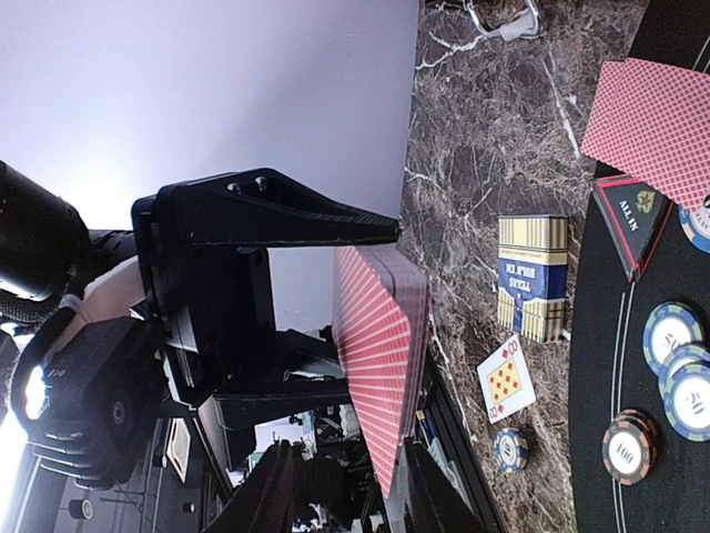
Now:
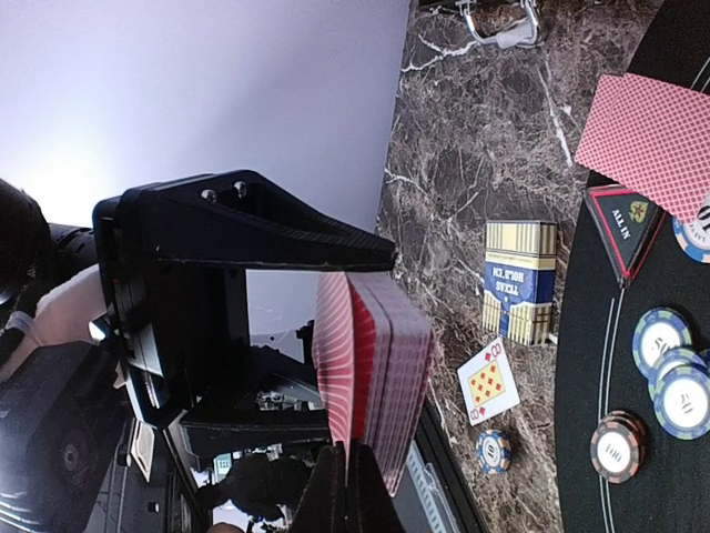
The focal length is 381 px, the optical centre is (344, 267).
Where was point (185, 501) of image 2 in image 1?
[221, 501]
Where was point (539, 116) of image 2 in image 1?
[546, 107]
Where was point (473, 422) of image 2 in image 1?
[492, 420]
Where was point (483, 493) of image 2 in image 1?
[501, 492]
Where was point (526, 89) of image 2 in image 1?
[532, 81]
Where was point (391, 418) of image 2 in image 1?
moved
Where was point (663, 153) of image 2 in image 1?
[667, 139]
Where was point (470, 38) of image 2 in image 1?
[477, 32]
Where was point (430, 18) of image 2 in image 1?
[439, 14]
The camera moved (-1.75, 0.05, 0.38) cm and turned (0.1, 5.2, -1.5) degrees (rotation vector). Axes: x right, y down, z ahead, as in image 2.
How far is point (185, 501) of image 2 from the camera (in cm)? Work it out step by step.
In image 1: (221, 501)
Lens distortion: too large to triangulate
Depth by eye ≈ 409.1 cm
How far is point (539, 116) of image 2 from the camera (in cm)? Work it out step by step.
In image 1: (546, 107)
Lens distortion: too large to triangulate
Depth by eye ≈ 25.1 cm
